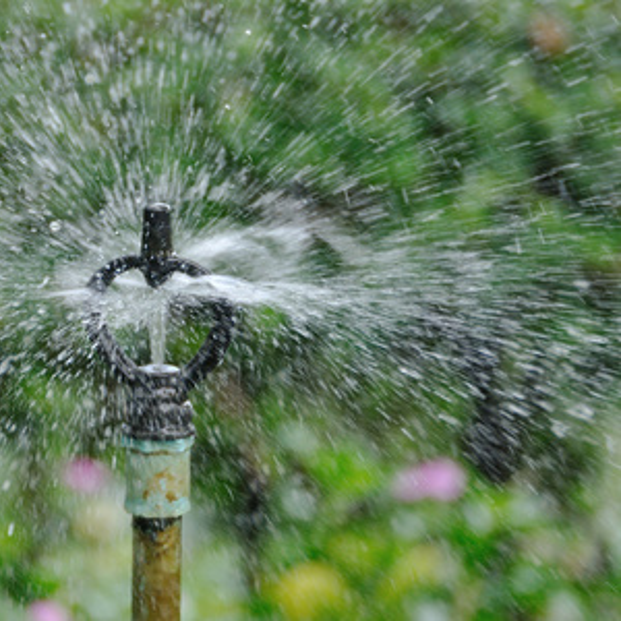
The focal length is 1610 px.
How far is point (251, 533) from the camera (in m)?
0.82
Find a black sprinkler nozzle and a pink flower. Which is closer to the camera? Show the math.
Black sprinkler nozzle: pixel (156, 276), depth ≈ 60.6 cm
Pink flower: pixel (431, 481), depth ≈ 79.0 cm
Comparison: 60.6 < 79.0
Closer to the camera: black sprinkler nozzle
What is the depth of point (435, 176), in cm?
77.4
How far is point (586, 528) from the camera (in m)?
0.78
